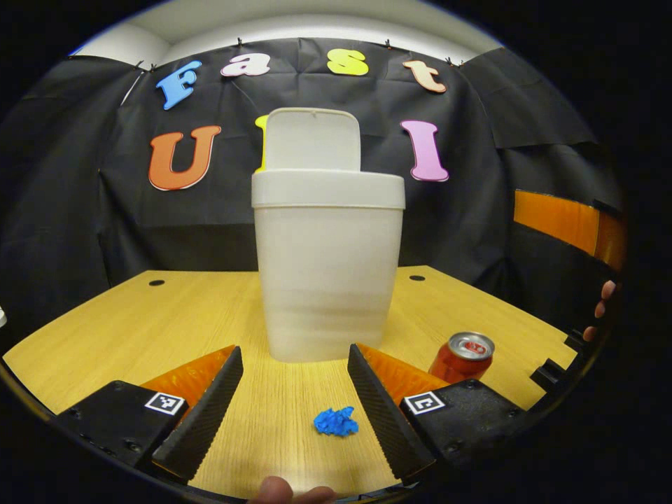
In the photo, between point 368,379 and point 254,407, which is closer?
point 368,379

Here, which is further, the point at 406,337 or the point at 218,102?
the point at 218,102

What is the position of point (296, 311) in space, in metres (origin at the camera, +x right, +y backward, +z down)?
(-0.045, -0.251, 0.080)

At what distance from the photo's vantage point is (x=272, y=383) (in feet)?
0.725

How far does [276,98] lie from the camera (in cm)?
61.6

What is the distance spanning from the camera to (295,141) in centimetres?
35.9

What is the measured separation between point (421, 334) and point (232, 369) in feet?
1.076

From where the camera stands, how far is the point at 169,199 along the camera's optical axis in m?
0.591

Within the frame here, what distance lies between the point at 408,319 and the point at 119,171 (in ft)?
3.566

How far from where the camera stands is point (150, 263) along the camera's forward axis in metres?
0.621

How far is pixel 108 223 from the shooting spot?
0.509 metres

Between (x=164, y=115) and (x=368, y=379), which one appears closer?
(x=368, y=379)

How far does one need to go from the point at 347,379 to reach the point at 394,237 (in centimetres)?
20.8

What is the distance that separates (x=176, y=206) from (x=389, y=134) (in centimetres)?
80.6

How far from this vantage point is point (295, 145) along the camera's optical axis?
362 mm

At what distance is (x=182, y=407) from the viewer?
0.053 m

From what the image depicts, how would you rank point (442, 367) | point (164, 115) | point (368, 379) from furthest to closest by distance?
point (164, 115) → point (442, 367) → point (368, 379)

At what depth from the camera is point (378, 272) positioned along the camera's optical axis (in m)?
0.264

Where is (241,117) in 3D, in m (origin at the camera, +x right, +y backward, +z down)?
(-0.309, -0.606, -0.551)

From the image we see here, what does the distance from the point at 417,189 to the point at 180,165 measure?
0.838 metres

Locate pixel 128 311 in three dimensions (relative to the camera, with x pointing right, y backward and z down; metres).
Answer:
(-0.430, -0.303, 0.144)

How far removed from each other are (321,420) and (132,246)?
88.8 cm

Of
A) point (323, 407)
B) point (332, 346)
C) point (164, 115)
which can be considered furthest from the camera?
point (164, 115)
